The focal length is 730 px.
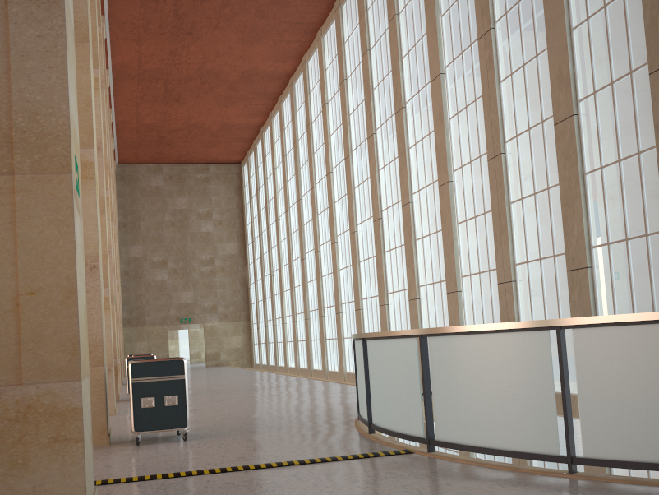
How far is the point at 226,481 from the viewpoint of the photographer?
895cm

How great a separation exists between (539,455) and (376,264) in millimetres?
21787

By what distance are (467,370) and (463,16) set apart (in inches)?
621

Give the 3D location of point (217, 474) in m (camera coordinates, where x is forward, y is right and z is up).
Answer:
(9.50, -1.50, -3.03)

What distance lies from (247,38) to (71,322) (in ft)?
108

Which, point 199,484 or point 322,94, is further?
point 322,94

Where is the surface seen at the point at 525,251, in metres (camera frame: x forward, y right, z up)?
(19.42, 5.14, -0.11)

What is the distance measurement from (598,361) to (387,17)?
2301 cm

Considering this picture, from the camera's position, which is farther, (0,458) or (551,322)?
(551,322)

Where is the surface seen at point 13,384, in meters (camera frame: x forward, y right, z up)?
(6.83, -3.06, -1.32)

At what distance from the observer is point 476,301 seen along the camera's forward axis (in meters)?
22.1

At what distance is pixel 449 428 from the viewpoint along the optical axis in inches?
385

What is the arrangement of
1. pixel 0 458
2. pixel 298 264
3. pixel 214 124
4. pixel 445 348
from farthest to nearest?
1. pixel 214 124
2. pixel 298 264
3. pixel 445 348
4. pixel 0 458

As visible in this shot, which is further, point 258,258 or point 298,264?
point 258,258

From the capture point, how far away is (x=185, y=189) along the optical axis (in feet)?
202

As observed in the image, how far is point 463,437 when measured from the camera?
953 centimetres

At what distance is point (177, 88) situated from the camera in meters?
44.2

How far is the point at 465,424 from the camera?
31.2ft

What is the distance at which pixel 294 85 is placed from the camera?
43.6m

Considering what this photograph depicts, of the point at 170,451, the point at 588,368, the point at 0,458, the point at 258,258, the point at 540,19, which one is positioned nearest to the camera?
the point at 0,458

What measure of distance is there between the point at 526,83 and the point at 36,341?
50.9 ft

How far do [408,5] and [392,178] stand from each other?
6.27 metres

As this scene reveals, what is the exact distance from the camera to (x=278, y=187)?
1930 inches
